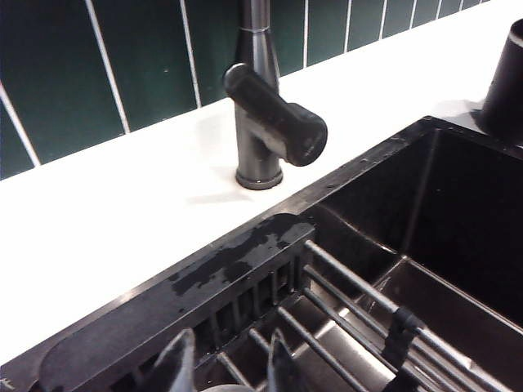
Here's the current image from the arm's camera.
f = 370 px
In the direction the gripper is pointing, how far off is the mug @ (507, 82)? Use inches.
approx. 14.1 inches
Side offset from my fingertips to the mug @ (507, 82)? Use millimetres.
right: 269 millimetres
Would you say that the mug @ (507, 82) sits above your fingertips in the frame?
yes
